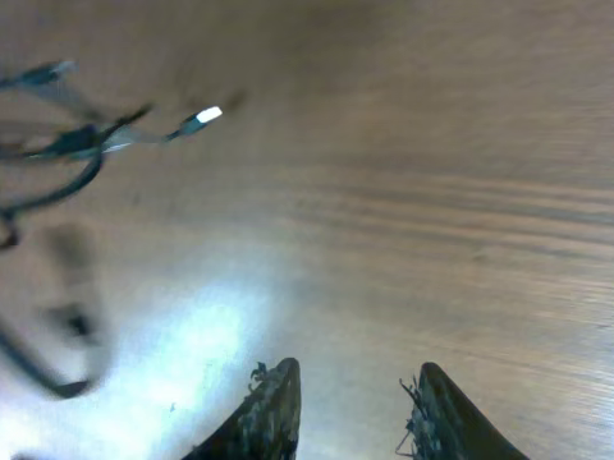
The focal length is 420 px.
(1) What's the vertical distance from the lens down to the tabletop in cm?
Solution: 24.0 centimeters
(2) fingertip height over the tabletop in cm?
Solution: 16.1 centimeters
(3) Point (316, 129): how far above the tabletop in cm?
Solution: 0.0 centimeters
